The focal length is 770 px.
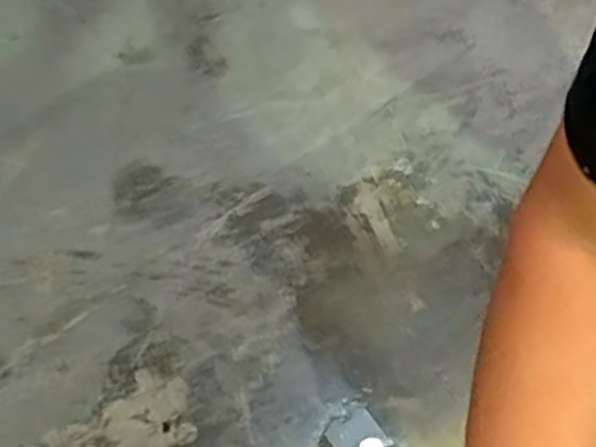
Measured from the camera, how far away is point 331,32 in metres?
1.561

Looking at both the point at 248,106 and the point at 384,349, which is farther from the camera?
the point at 248,106

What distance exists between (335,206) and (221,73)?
0.371m

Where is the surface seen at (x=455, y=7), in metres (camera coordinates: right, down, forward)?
(0.321, -0.440, 1.542)

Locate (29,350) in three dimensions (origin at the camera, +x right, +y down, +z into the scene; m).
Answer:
(-0.465, 0.223, 1.395)

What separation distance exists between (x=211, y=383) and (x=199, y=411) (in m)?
0.050

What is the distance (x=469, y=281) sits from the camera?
1.314m

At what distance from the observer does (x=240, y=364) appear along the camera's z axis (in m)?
1.341

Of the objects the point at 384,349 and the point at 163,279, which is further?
the point at 163,279

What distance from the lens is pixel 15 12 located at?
175.2cm

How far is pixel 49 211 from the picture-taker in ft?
4.841

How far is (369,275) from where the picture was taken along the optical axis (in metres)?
1.350

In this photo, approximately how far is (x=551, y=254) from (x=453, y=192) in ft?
3.296

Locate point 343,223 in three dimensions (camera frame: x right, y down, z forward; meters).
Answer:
(0.083, 0.000, 1.402)

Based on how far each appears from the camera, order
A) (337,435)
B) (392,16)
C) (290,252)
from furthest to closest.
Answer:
(392,16)
(290,252)
(337,435)

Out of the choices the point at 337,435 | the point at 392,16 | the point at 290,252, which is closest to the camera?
the point at 337,435

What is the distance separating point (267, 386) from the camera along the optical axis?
1.320 m

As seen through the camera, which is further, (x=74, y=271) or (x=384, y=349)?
(x=74, y=271)

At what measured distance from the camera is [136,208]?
1466 mm

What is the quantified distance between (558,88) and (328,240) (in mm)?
534

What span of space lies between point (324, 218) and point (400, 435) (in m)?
0.412

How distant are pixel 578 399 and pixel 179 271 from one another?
108.4cm

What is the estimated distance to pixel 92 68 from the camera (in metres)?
1.595
